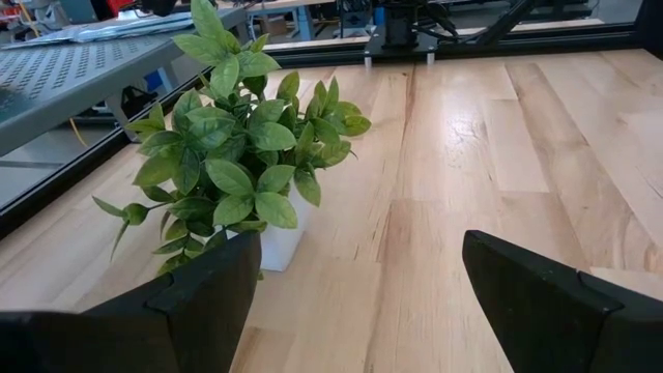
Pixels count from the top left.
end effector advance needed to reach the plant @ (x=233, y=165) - 7 centimeters.
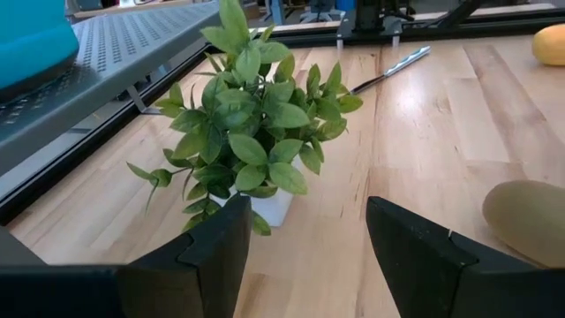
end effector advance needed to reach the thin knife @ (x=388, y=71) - 38 centimeters.
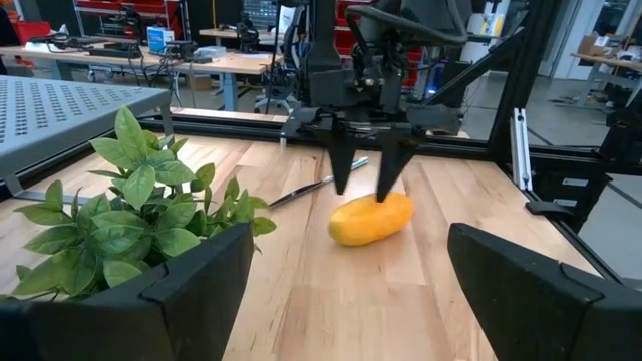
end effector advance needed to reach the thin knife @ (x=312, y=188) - 36 centimeters.
